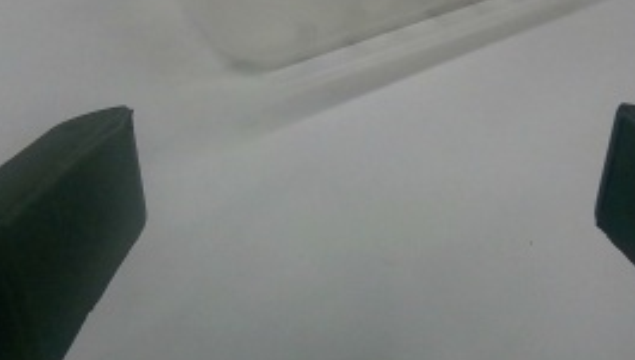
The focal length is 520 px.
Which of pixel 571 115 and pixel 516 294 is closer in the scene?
pixel 516 294

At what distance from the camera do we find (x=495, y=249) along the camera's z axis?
16.9 centimetres

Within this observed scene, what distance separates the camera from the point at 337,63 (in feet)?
0.76

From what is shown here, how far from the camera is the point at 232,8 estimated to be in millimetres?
198

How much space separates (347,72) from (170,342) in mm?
134

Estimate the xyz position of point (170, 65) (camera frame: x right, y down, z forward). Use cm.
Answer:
(-6.4, -5.1, 22.7)

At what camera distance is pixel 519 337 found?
0.15 meters

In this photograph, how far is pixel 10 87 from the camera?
213 millimetres

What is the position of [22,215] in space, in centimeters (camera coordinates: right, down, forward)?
(-3.4, 0.4, 6.2)

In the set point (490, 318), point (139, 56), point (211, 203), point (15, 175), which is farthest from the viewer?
point (139, 56)

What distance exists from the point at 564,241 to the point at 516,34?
12.4cm

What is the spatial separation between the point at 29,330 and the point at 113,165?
0.03 m

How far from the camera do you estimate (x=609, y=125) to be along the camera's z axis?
21.1 cm

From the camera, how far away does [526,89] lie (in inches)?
8.81

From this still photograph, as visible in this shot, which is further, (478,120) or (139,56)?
(139,56)

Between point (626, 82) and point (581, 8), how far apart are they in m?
0.06

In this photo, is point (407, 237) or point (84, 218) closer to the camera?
point (84, 218)

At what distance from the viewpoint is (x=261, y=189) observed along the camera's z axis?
0.592 feet

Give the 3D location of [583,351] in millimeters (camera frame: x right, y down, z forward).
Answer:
(75, 48, 146)

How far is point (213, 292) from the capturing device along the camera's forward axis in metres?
0.15

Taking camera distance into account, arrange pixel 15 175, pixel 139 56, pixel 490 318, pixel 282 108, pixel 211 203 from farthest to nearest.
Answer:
pixel 139 56, pixel 282 108, pixel 211 203, pixel 490 318, pixel 15 175

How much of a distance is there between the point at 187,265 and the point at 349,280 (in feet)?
0.16

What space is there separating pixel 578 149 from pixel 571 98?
0.03m
